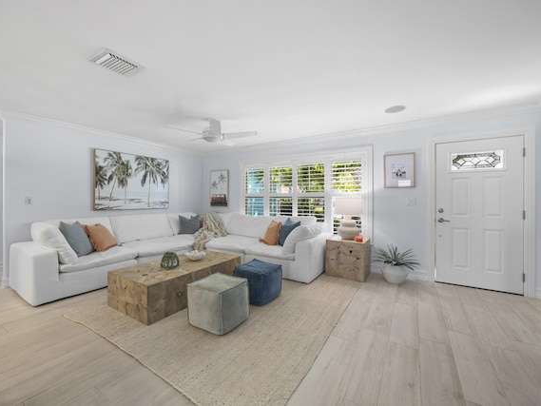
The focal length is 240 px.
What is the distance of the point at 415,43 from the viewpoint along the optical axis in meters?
1.78

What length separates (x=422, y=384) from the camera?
5.14 ft

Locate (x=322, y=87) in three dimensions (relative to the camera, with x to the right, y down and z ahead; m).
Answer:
(0.53, -1.19, 2.49)

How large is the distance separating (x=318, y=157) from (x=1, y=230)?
18.1 feet

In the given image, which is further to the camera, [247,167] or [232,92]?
[247,167]

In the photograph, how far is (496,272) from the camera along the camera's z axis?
122 inches

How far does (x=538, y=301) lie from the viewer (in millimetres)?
2792

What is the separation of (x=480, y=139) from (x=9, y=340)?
544 centimetres

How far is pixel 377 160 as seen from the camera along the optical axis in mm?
3866

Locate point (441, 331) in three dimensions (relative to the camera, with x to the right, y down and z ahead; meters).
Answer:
(1.54, 1.15, 2.19)

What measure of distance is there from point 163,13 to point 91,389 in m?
2.38

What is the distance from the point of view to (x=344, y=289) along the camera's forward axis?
3.16 meters

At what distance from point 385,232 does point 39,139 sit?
5296mm

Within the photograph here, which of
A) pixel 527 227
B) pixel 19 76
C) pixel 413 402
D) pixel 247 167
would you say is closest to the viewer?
pixel 413 402

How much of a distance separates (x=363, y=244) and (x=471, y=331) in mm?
1458

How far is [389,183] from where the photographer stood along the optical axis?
375 centimetres

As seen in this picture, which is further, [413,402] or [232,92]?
[232,92]

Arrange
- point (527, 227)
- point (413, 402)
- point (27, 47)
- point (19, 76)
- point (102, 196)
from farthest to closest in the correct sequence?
point (102, 196)
point (527, 227)
point (19, 76)
point (27, 47)
point (413, 402)

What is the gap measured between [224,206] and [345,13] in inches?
178

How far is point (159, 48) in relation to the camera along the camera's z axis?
1.83m

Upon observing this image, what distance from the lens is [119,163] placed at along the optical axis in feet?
14.2

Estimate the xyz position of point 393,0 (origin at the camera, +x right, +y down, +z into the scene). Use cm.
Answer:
(71, -117, 141)
